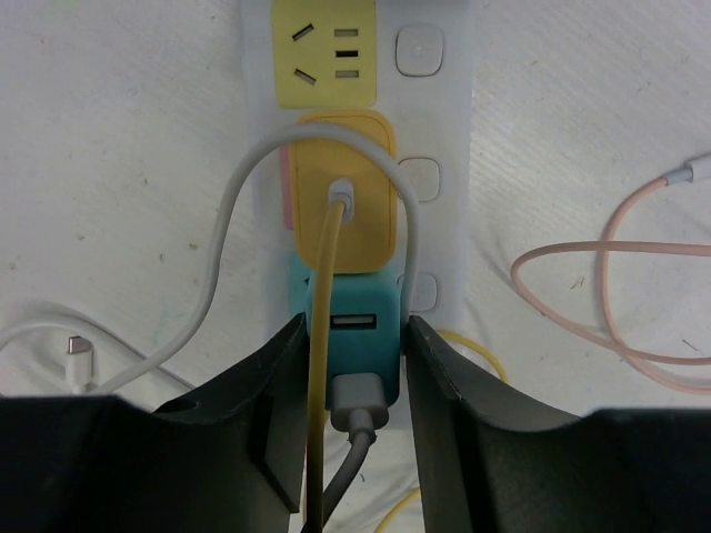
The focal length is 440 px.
quick check: the spot at (296, 356) or the spot at (102, 328) closer to cam? Tell me briefly.
Answer: The nearer one is the spot at (296, 356).
Find the depth of the spot at (38, 203). Answer in inches. Tell me briefly.
Answer: Its depth is about 7.4 inches.
The spot at (644, 96): more than 16 inches from the lens or not?
Answer: no
What is the Euclidean distance between the spot at (38, 203) and the spot at (644, 96), in inches? Tell me briefly.
Answer: It comes to 10.1 inches.
Which object has the greater depth, the spot at (268, 444) or the spot at (340, 98)? Tell me briefly.
Answer: That's the spot at (340, 98).
The spot at (392, 304) — depth, in inches? Tell me briefly.
Answer: About 5.1 inches from the camera.
